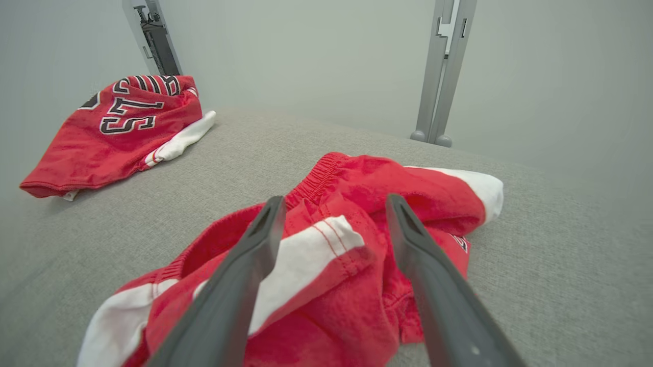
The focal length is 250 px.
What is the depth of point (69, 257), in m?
0.232
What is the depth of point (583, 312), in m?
0.158
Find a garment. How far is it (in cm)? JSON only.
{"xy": [139, 121], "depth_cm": 33.2}
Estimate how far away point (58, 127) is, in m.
0.625
